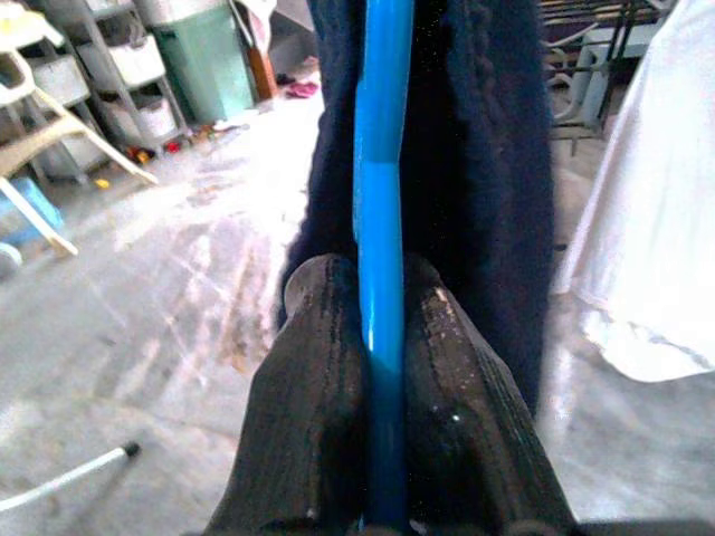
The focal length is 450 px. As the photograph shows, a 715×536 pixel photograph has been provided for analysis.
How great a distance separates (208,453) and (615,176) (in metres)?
0.882

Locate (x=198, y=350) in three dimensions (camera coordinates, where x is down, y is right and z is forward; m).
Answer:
(0.217, -0.399, 1.127)

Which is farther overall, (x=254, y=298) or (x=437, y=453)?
(x=254, y=298)

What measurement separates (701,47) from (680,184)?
0.169 metres

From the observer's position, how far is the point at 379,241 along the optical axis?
2.89 inches

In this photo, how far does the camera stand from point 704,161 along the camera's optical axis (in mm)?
576

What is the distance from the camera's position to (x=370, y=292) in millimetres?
70

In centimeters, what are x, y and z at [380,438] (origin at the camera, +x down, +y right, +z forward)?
(2.5, 0.3, 6.4)

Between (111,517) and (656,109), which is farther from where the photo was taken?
(111,517)

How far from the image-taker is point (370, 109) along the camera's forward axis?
7.7cm

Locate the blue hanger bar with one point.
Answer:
(382, 256)

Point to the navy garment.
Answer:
[492,168]

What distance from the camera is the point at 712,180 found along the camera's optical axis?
22.65 inches

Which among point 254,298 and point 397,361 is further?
point 254,298

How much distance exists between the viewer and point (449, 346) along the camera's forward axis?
0.212 ft

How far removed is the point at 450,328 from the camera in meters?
0.067

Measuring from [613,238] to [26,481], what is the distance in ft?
3.934

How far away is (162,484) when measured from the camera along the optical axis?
871mm
